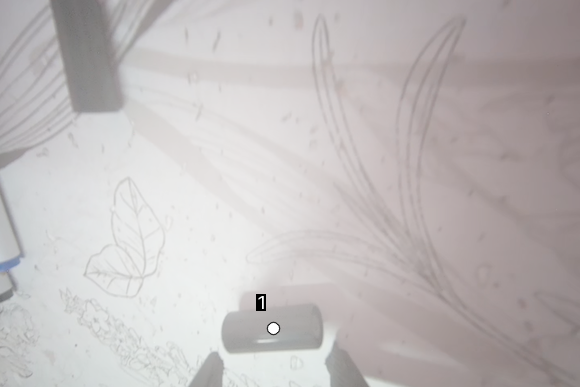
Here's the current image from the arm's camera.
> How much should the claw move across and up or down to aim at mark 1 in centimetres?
Right: 0.0 centimetres, then up: 1.3 centimetres.
